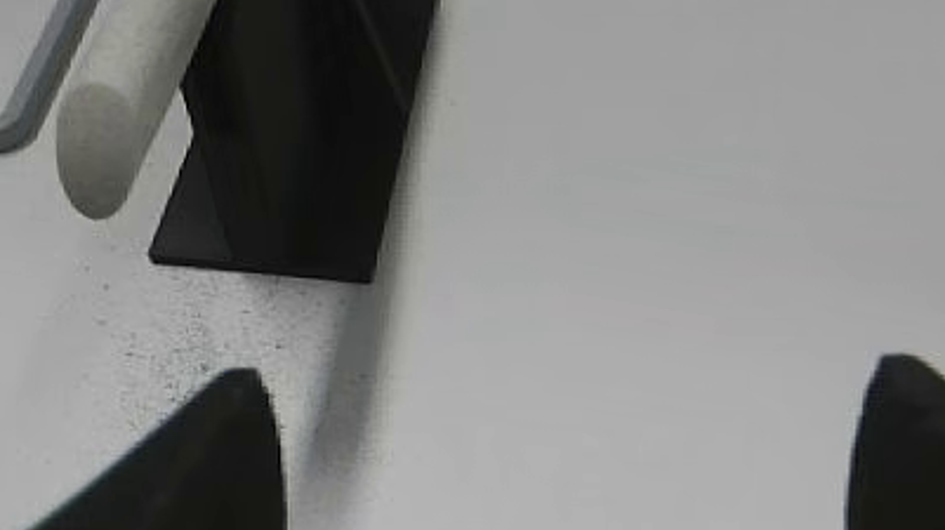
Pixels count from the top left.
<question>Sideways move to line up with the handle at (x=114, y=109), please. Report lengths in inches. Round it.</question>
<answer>left: 4 inches</answer>
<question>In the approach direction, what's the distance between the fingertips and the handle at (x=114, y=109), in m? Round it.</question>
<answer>about 0.14 metres</answer>
